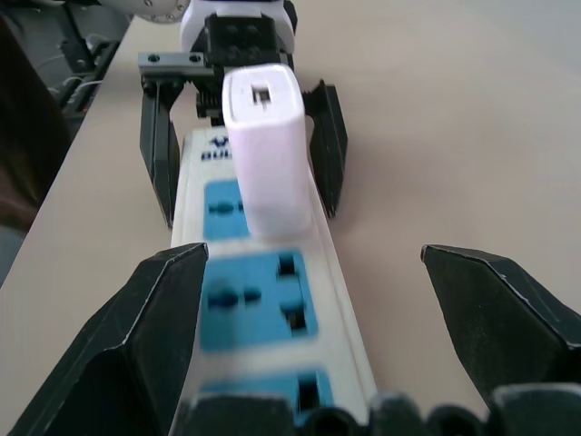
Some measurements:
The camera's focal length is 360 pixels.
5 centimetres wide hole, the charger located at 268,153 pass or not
Yes

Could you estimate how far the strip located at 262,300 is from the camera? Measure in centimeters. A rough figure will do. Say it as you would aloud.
Eleven centimetres

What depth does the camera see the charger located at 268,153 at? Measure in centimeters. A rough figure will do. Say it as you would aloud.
Eleven centimetres

